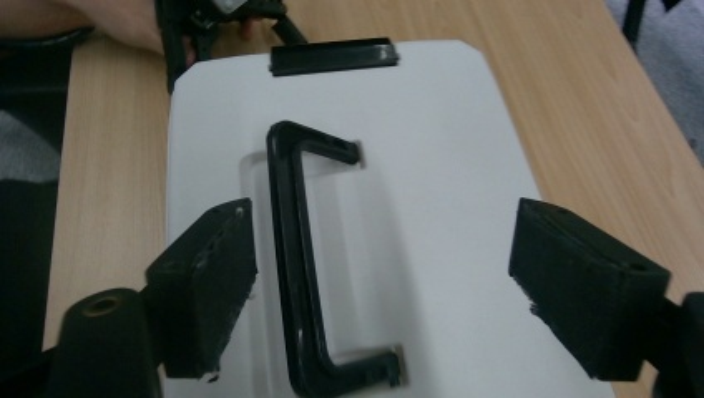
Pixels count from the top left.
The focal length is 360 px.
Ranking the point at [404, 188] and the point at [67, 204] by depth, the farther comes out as the point at [67, 204].
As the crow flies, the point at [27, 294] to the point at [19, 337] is 0.04 m.
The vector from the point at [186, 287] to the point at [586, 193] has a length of 0.37 m.
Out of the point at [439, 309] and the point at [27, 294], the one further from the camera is the point at [27, 294].
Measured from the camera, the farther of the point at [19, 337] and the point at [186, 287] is the point at [19, 337].
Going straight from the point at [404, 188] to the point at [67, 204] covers 0.30 m.
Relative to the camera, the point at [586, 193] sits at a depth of 0.34 m.
